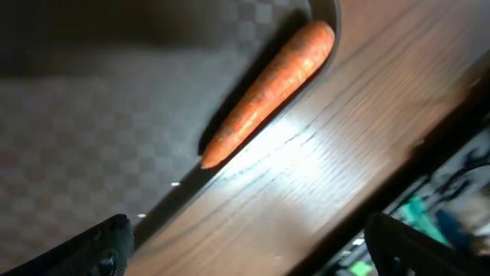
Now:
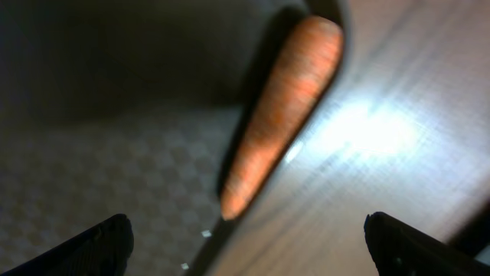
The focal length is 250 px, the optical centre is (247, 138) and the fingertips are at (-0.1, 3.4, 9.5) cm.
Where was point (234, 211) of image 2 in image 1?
[217, 160]
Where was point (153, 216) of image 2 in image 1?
[127, 158]
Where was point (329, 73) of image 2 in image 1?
[320, 64]
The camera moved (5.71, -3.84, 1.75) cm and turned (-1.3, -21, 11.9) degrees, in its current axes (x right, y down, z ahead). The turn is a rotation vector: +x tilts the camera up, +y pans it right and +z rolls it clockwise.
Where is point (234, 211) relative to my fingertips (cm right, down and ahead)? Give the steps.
In image 1: (217, 160)
Lens distortion: small
Without the rotation = (217, 160) rotated by (1.3, 21, -11.9) degrees = (314, 151)
Parallax in x = 314 − 234 = 80 px
Pixels from centre = 314 − 247 = 67 px
Depth = (focal length × move right − pixels from centre × move ahead) / parallax = (250 × 5.71 − 67 × 1.75) / 80 = (1427.5 − 117.25) / 80 = 1310.25 / 80 = 16.4 cm
Right of the camera = (x − centre x) × depth / focal length = (234 − 247) × 16.4 / 250 = -0.9 cm
Down from the camera = (y − centre y) × depth / focal length = (211 − 138) × 16.4 / 250 = 4.8 cm
Offset = (right, down, depth) − fingertips = (-0.9, 4.8, 16.4) − (-0.1, 3.4, 9.5) = (-0.8, 1.4, 6.9) cm
Between the fingers? no
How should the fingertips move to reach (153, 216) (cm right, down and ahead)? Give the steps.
In image 1: (127, 158)
Lens distortion: small
Without the rotation = (127, 158) rotated by (1.3, 21, -11.9) degrees = (232, 164)
Parallax in x = 232 − 153 = 79 px
Pixels from centre = 232 − 247 = -15 px
Depth = (focal length × move right − pixels from centre × move ahead) / parallax = (250 × 5.71 − (-15) × 1.75) / 79 = (1427.5 − (-26.25)) / 79 = 1453.75 / 79 = 18.4 cm
Right of the camera = (x − centre x) × depth / focal length = (153 − 247) × 18.4 / 250 = -6.9 cm
Down from the camera = (y − centre y) × depth / focal length = (216 − 138) × 18.4 / 250 = 5.7 cm
Offset = (right, down, depth) − fingertips = (-6.9, 5.7, 18.4) − (-0.1, 3.4, 9.5) = (-6.8, 2.3, 8.9) cm
Between the fingers? no
